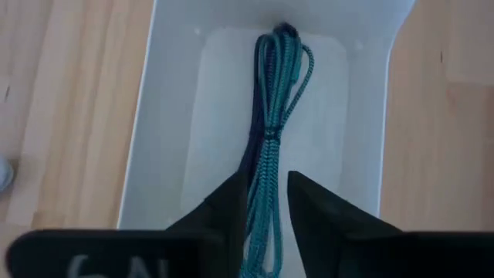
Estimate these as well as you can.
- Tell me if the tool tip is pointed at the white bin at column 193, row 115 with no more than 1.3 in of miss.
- nope
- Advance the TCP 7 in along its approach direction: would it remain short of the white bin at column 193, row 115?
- nope
